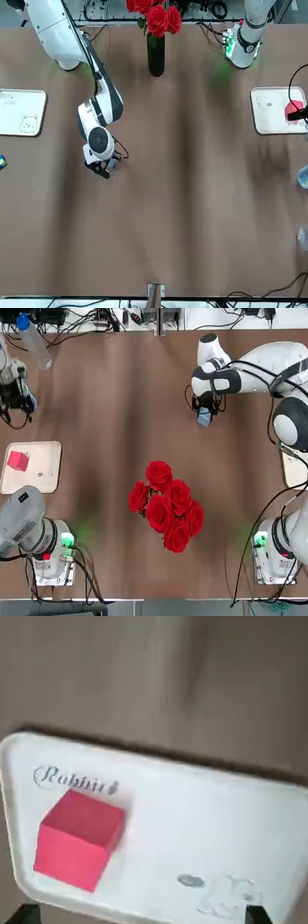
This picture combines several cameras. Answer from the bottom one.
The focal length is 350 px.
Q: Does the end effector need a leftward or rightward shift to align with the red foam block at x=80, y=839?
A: left
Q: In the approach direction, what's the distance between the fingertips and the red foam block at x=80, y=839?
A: 13.5 centimeters
